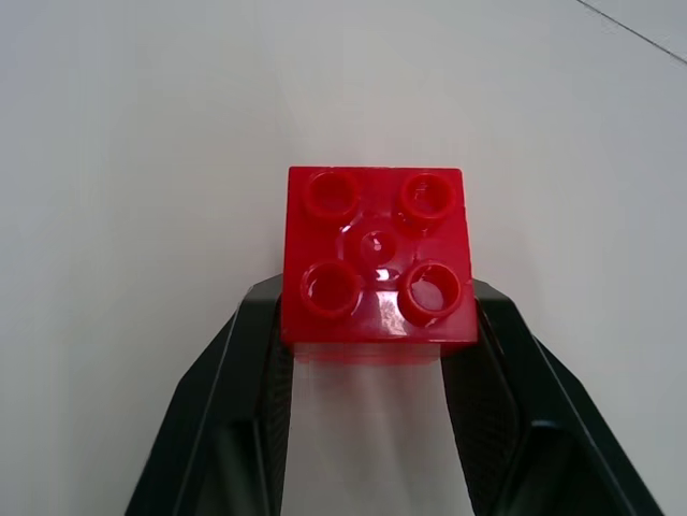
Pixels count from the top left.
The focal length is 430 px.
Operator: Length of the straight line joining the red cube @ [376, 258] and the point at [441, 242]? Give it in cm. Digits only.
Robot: 1.2
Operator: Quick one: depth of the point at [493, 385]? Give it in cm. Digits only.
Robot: 6.4
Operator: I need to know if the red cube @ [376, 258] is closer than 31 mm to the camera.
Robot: Nope.
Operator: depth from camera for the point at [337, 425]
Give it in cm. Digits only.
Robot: 9.8
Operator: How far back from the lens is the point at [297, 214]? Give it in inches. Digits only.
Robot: 2.9
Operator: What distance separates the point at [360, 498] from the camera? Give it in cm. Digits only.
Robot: 9.1
